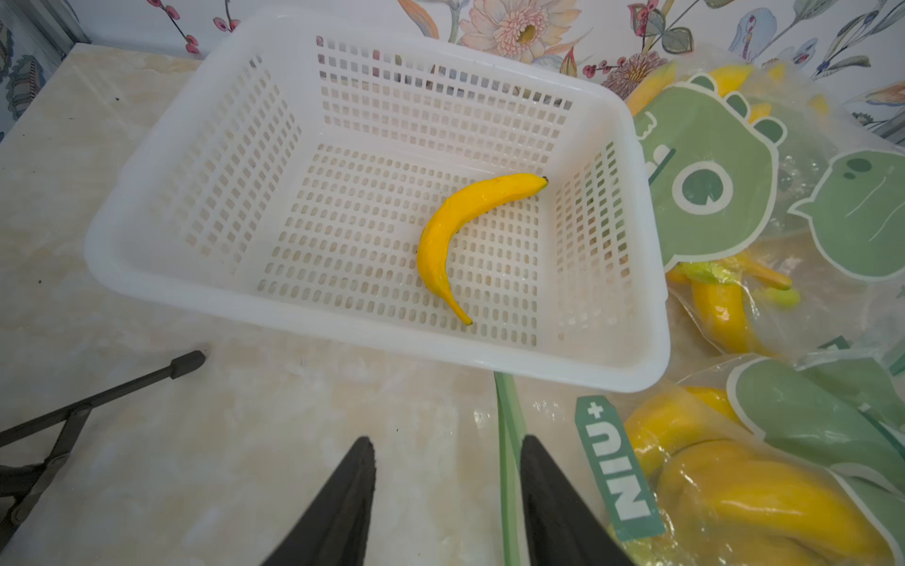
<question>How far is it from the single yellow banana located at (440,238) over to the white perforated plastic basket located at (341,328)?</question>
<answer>They're about 0.137 meters apart.</answer>
